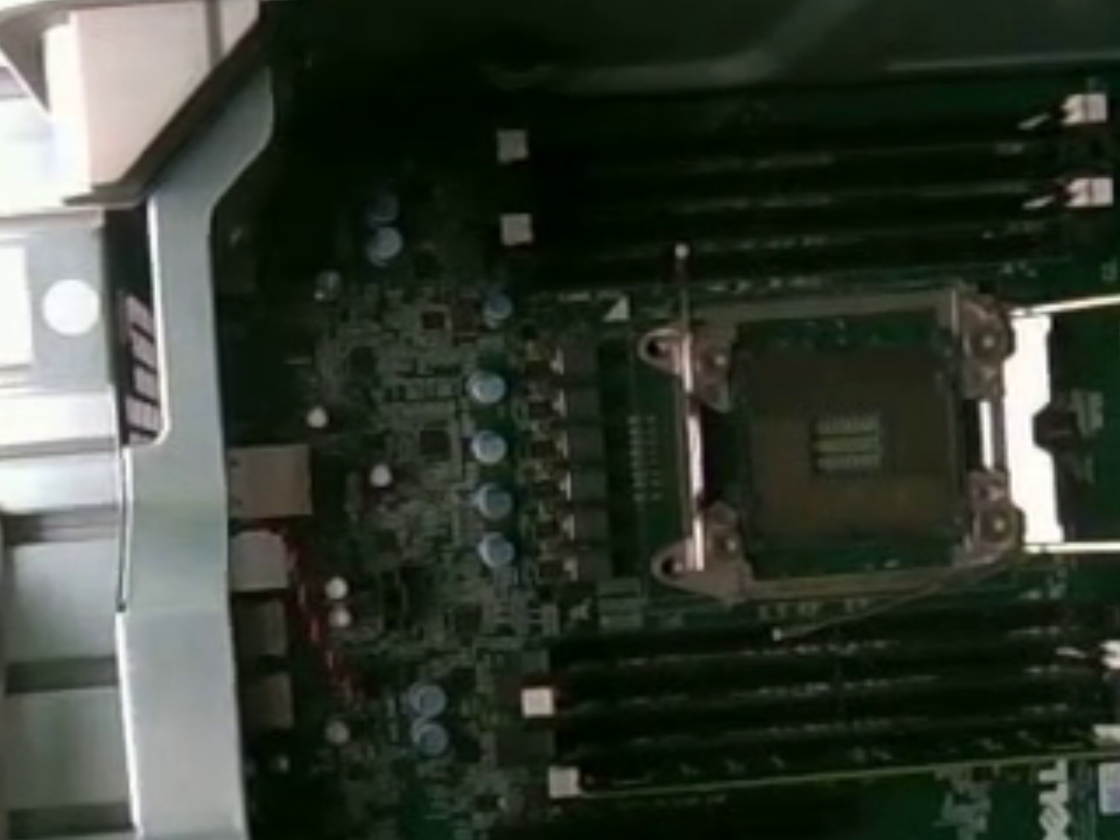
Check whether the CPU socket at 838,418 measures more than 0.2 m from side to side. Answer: no
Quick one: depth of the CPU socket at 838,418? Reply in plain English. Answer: Around 0.351 m.
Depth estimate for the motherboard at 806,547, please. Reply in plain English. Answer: 0.351 m.
